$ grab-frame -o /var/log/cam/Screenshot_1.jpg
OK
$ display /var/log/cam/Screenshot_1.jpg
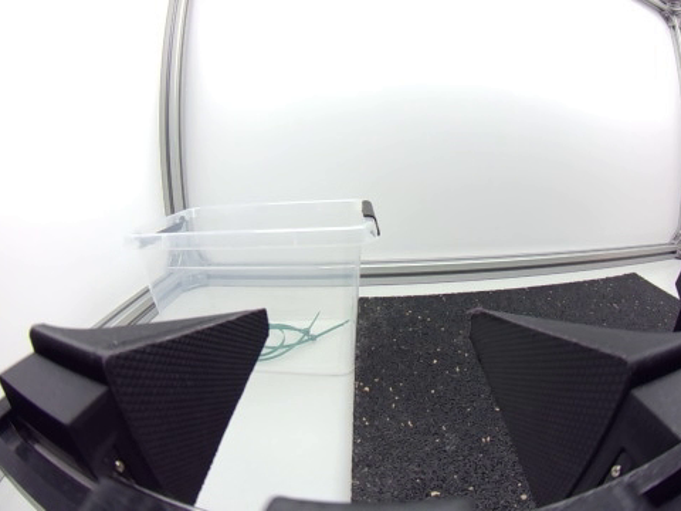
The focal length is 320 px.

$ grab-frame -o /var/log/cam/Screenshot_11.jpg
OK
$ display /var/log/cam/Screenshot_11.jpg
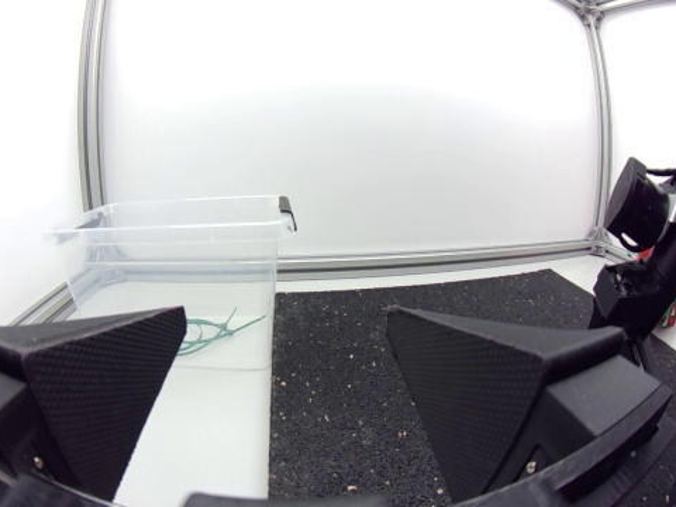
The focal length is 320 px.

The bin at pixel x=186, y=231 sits 26.3 cm from the camera.
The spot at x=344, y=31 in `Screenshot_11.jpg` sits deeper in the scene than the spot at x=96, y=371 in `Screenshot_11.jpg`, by 45.3 cm.
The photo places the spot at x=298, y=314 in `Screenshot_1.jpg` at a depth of 34.6 cm.
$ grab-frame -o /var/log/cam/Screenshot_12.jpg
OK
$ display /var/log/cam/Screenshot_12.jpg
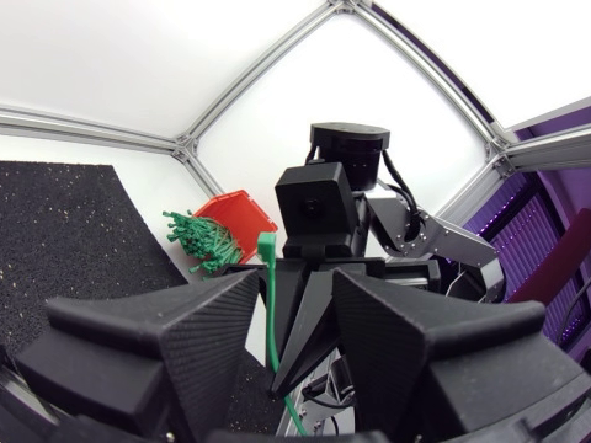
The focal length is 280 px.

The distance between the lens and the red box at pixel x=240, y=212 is 71.2 cm.
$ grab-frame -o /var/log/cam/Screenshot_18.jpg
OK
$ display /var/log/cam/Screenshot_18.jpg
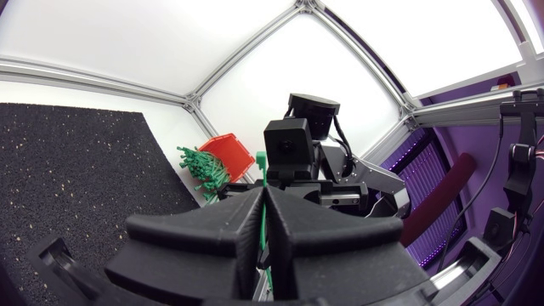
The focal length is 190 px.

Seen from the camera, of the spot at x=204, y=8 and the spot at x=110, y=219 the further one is the spot at x=204, y=8.
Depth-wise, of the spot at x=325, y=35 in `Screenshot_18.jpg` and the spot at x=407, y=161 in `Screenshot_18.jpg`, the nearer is the spot at x=325, y=35 in `Screenshot_18.jpg`.
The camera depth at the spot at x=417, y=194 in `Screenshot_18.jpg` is 207.7 cm.
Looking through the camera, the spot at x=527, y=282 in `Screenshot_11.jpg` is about 56.2 cm away.
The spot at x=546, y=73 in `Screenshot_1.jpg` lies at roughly 49.0 cm from the camera.
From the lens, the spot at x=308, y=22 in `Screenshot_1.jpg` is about 49.6 cm away.
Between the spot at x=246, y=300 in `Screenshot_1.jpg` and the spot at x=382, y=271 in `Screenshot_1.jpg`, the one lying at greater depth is the spot at x=382, y=271 in `Screenshot_1.jpg`.
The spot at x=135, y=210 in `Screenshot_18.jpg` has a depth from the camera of 29.0 cm.
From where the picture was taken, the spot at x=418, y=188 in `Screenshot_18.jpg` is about 207.9 cm away.
